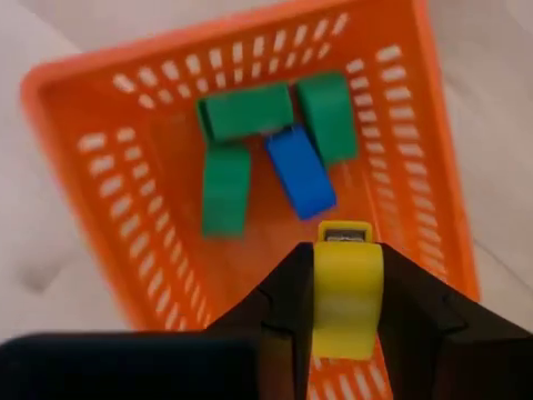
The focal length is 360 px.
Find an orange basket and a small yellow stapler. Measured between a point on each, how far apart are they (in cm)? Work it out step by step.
Orange basket: at (113, 240), depth ≈ 10.6 cm
Small yellow stapler: at (345, 282), depth ≈ 8.6 cm
Offset across the image ≈ 6.7 cm
Depth offset = 10.6 − 8.6 = 2.0 cm
Distance = √(offset across the image² + depth offset²) = √(6.7² + 2.0²) = 7.0 cm
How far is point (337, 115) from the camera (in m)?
0.14
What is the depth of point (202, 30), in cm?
9.4
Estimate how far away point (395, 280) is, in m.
0.08
